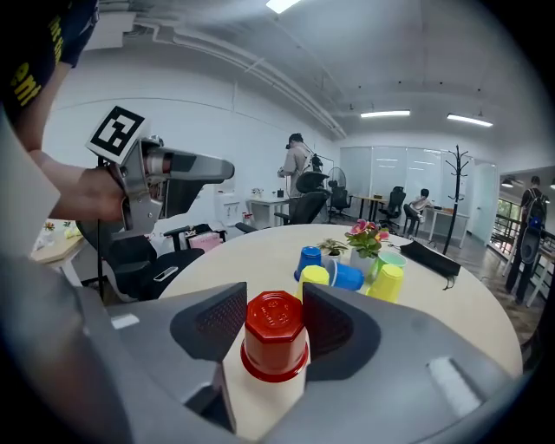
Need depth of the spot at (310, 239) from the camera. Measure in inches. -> It's 22 in away.
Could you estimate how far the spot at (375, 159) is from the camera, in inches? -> Estimated at 130 in.
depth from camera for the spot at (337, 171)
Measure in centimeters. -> The depth is 380 cm.
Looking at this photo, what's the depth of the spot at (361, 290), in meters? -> 0.25 m.
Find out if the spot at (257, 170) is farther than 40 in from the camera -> Yes
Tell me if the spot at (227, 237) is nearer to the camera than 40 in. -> No
